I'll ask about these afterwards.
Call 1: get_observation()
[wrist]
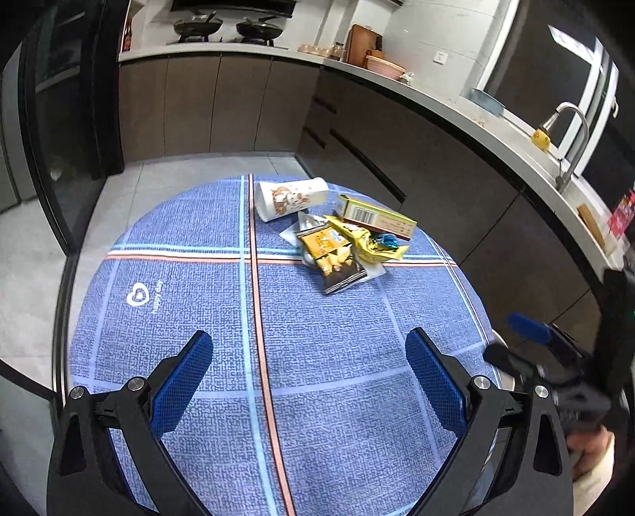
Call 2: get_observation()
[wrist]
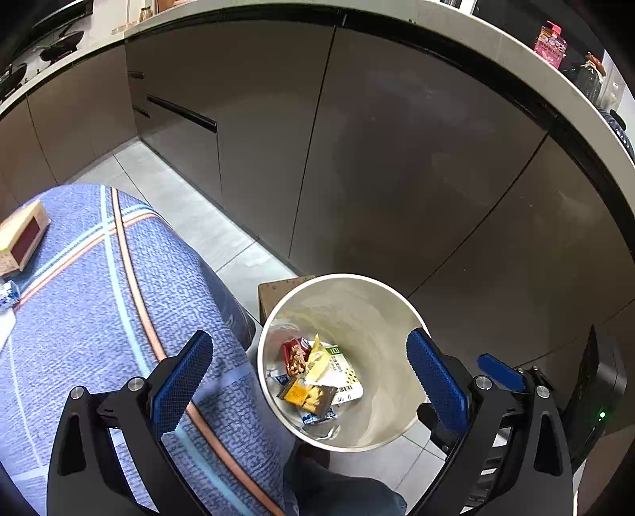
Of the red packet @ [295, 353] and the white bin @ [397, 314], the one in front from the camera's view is the white bin.
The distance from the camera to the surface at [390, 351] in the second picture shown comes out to 32.6 cm.
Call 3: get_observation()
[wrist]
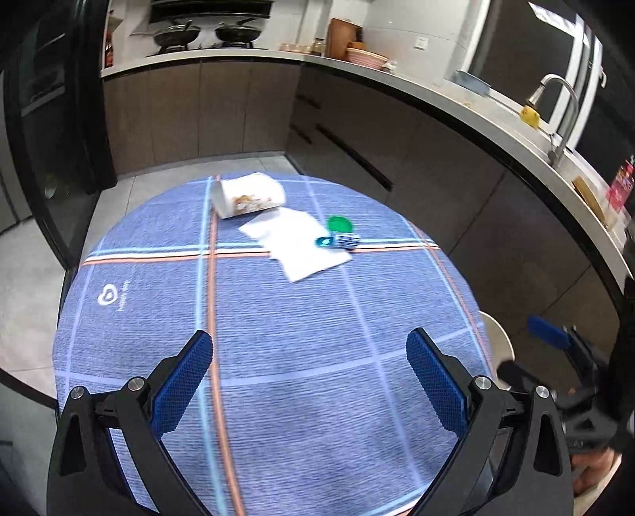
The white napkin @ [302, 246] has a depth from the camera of 30.7 cm.
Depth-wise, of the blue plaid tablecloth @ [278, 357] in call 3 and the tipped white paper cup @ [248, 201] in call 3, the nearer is the blue plaid tablecloth.
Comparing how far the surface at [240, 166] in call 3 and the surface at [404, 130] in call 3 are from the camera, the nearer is the surface at [404, 130] in call 3.
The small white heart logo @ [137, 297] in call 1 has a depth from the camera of 20.3 cm.
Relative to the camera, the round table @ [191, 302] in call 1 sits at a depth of 22.2 cm.
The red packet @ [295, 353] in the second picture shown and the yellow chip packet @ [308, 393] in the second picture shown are 6.6 cm apart.
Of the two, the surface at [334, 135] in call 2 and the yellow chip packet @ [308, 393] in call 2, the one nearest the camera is the yellow chip packet @ [308, 393] in call 2.
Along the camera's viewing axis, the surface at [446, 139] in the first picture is 64.6 cm out.
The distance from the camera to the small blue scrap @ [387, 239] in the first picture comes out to 30.7 cm.
